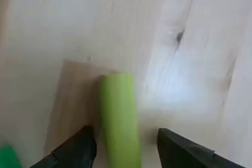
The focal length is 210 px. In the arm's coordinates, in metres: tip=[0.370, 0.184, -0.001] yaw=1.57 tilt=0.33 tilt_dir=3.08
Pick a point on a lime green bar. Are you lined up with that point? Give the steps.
Lime green bar: pixel (119, 135)
Where the gripper would land: (127, 136)
Offset right in the picture ≈ -0.005 m
Offset up in the picture ≈ 0.004 m
Picture right, in the arm's axes = (cos(yaw), sin(yaw)) = (cos(1.57), sin(1.57)) = (0.001, 1.000)
Picture up, in the arm's axes = (-sin(yaw), cos(yaw)) = (-1.000, 0.001)
Move = offset right × picture right + offset up × picture up = -0.005 × (0.001, 1.000) + 0.004 × (-1.000, 0.001) = (-0.004, -0.005) m
Goal = tip + move = (0.370, 0.184) + (-0.004, -0.005) = (0.366, 0.179) m
Length of the move = √((-0.004)² + (-0.005)²) = 0.006 m
Lined up (within 0.02 m)? 0.006 < 0.02, so yes
